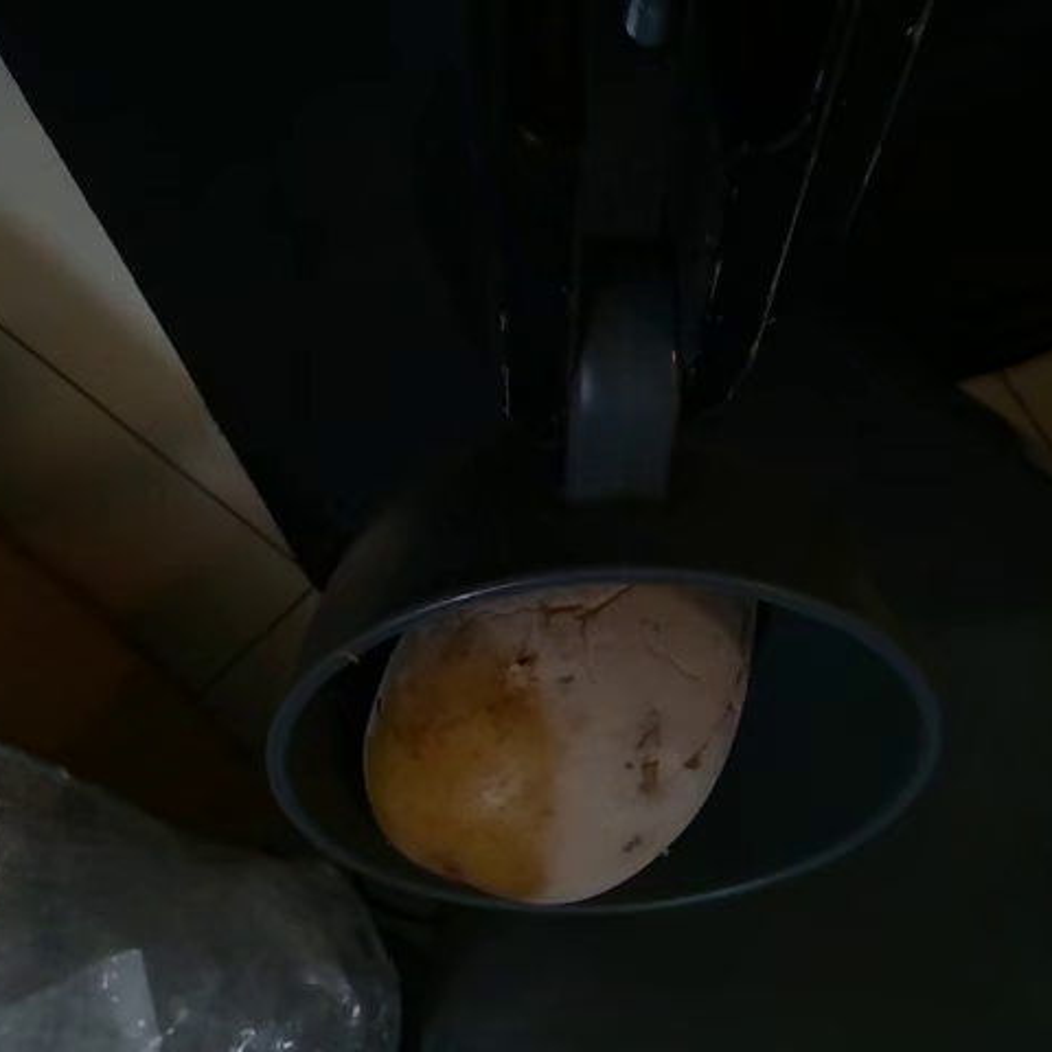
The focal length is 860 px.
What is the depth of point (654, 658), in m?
0.11
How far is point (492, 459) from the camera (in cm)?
10.1
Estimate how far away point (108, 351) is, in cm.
69.5
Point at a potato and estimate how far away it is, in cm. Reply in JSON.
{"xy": [553, 728], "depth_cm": 10.7}
